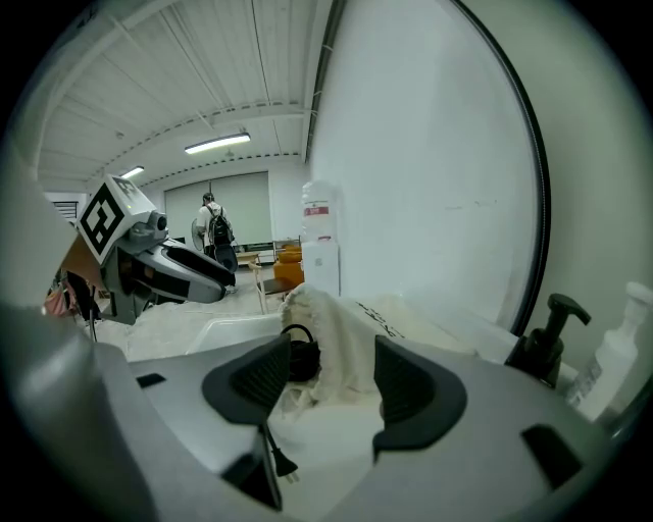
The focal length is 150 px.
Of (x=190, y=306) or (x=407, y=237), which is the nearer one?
(x=407, y=237)

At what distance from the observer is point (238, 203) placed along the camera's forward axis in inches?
160.10

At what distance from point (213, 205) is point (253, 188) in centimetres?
235.9

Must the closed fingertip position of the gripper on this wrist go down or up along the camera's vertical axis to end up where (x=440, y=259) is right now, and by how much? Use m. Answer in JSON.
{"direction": "up", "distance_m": 0.057}

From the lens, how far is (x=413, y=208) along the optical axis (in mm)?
381

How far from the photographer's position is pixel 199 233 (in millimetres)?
3336

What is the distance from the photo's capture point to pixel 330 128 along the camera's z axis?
1204 mm

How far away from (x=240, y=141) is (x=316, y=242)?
263.5cm

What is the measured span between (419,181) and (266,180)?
474.6 centimetres

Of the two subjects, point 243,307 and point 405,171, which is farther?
point 243,307

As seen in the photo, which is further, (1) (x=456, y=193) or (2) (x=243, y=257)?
(2) (x=243, y=257)

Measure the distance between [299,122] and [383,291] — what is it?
3.391 metres

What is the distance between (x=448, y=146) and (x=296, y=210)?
4.339m

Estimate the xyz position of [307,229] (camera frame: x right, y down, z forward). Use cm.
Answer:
(-19.1, -26.3, 125.8)

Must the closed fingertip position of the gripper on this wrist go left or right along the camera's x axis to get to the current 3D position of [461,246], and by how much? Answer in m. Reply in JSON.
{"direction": "right", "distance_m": 0.265}

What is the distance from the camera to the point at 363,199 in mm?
702

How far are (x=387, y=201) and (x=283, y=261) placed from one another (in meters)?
1.712

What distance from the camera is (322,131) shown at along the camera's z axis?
157.7 centimetres

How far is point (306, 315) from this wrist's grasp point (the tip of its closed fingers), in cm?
18.2

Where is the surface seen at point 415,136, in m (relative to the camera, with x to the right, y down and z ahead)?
(0.227, -0.335, 0.313)

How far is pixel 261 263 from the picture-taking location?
4290mm

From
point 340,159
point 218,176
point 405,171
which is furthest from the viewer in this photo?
point 218,176

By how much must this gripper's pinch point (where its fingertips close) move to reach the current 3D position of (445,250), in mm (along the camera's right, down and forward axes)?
(258, -77, 185)

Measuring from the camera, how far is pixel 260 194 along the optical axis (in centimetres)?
409.0

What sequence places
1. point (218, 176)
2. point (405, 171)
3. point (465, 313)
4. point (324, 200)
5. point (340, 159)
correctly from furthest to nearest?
point (218, 176) > point (324, 200) > point (340, 159) > point (405, 171) > point (465, 313)

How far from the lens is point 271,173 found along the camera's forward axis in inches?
153.26

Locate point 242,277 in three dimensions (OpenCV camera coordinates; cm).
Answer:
(-211.2, 39.4, 338.9)
